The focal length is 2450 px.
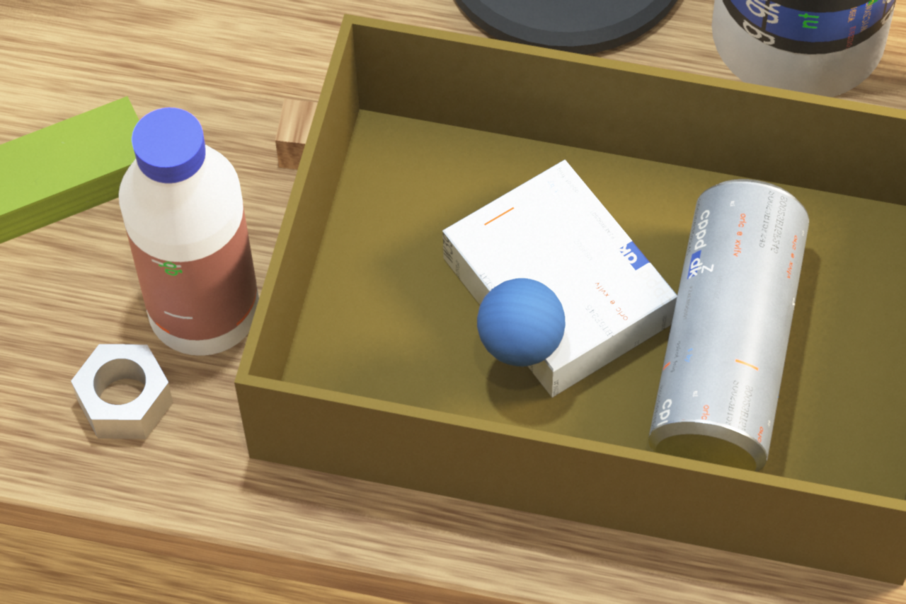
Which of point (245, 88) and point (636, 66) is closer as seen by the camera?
point (636, 66)

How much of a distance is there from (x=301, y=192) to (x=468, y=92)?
0.12m

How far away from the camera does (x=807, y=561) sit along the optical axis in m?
1.09

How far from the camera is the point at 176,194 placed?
1.05 m

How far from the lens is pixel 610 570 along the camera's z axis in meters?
1.09

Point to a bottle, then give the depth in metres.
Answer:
[188, 236], 1.060 metres

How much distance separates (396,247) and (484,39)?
0.11 metres

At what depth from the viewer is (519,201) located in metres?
1.15

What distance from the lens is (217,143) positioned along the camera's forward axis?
1.21 meters

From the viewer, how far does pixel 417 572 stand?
109.5 cm

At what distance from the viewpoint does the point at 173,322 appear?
1126 millimetres

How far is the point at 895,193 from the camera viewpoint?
1174 mm

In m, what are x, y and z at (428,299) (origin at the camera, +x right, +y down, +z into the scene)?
(-0.012, -0.001, 1.160)

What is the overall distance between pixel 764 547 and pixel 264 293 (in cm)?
24.7

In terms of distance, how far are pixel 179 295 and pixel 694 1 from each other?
1.057ft

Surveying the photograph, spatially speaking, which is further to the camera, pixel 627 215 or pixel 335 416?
pixel 627 215

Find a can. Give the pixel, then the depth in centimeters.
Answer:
(731, 326), 108.9 centimeters

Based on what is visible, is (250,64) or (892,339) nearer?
(892,339)

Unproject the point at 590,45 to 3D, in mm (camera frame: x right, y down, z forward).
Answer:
(68, -128, 1220)
